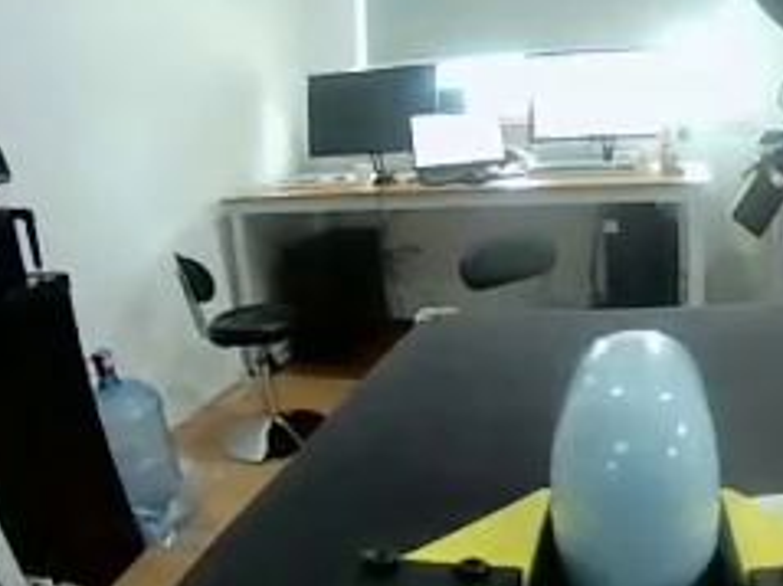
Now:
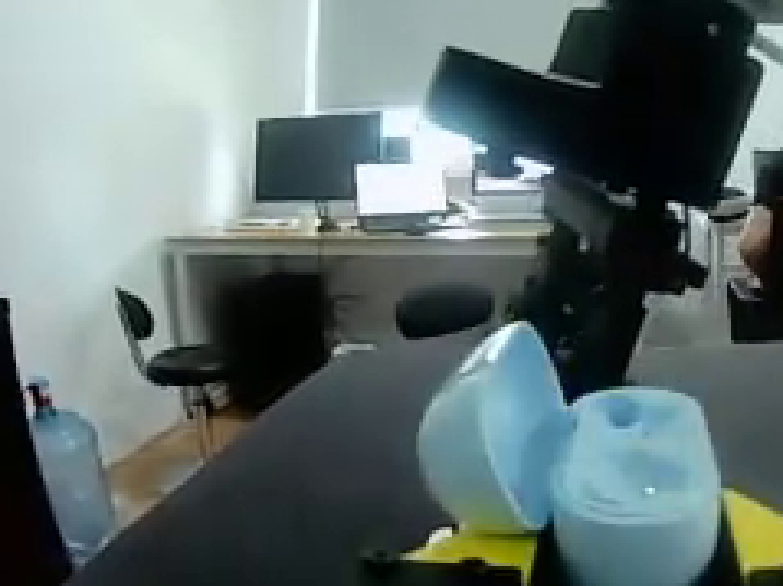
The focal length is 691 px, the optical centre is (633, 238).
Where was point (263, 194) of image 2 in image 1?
[318, 150]
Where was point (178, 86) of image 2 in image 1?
[227, 49]
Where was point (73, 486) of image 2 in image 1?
[140, 453]
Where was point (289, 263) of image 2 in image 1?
[347, 218]
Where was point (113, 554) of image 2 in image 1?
[225, 549]
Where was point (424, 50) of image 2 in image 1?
out of view
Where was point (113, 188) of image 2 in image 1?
[166, 154]
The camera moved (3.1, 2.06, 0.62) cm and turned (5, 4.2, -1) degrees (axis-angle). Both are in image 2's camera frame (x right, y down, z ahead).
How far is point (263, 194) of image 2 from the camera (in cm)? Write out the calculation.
In image 1: (318, 150)
Lens distortion: too large to triangulate
Depth by eye: about 237.6 cm
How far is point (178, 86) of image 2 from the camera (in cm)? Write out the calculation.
In image 1: (227, 49)
Lens distortion: too large to triangulate
Depth by eye: about 207.5 cm
